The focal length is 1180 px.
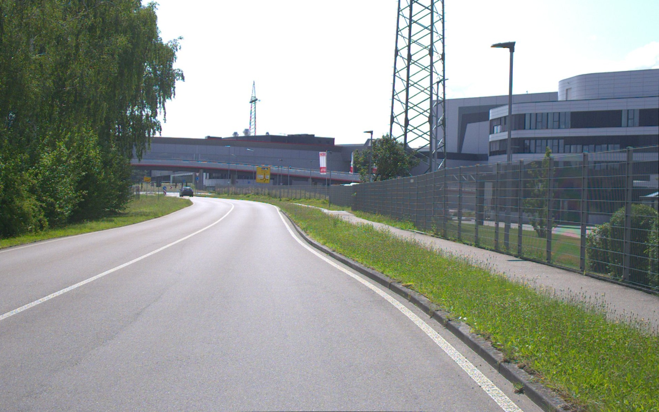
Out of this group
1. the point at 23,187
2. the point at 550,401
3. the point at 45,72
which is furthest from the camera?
the point at 45,72

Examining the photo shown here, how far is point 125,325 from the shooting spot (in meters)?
13.1

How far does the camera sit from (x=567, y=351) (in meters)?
9.28

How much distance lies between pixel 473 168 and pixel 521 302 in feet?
63.7

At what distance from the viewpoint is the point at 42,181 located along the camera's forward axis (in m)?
39.2

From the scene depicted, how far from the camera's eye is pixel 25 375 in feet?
31.7

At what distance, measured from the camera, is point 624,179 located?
61.7 ft

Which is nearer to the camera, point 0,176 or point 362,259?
point 362,259

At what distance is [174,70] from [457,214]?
36.9 meters

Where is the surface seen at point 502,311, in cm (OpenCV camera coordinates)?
(193, 120, 1297)

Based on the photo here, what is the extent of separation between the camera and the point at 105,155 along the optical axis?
5111 centimetres

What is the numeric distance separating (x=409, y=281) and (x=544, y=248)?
7.34 m

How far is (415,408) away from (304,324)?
516 centimetres

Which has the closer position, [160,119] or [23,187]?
[23,187]

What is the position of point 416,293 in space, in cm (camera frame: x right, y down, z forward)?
(123, 125, 1612)

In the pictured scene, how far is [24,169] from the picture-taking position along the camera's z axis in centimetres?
3583

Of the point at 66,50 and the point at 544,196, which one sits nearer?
the point at 544,196

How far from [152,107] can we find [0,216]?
3370 cm

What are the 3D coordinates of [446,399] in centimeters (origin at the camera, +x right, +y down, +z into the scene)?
(87, 144, 859)

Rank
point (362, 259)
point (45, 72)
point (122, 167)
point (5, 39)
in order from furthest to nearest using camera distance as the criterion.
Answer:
point (122, 167) → point (45, 72) → point (5, 39) → point (362, 259)

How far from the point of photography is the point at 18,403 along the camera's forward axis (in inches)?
333

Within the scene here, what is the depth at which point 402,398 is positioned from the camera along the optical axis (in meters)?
8.69

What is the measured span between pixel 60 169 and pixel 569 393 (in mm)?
34472
